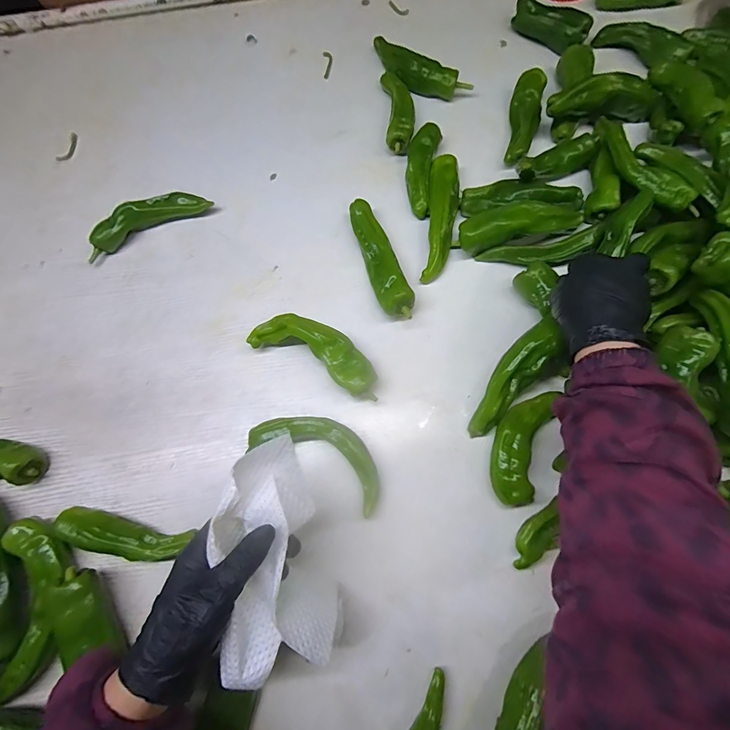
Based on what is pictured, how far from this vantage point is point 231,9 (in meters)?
0.612

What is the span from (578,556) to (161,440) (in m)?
0.418

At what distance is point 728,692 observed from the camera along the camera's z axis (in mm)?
152

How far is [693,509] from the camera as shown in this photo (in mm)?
201

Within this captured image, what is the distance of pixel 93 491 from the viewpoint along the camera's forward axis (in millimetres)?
417

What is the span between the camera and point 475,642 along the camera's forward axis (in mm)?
349

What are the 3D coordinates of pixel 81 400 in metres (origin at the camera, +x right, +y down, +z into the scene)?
(-0.345, 0.044, 0.456)

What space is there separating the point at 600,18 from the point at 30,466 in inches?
39.08

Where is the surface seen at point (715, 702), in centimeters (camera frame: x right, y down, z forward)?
(14.1, 13.6, 15.1)

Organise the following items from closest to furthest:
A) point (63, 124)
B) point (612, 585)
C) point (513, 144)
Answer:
point (612, 585) → point (513, 144) → point (63, 124)

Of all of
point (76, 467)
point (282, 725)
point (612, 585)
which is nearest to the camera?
point (612, 585)

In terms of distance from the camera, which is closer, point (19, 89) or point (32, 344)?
point (32, 344)

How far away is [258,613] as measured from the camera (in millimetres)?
289

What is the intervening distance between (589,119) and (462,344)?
36.7cm

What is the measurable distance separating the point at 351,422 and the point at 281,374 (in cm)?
10.2

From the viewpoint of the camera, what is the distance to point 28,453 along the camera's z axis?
16.24 inches

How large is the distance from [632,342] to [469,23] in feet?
1.964

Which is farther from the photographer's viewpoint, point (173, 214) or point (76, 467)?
point (173, 214)

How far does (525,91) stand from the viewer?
49.8cm

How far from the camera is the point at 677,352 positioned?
327 millimetres

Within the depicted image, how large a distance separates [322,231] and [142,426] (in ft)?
1.060

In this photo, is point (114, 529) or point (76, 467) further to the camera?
point (76, 467)

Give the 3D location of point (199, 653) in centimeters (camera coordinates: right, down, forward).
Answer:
(-11.3, 19.6, 25.5)
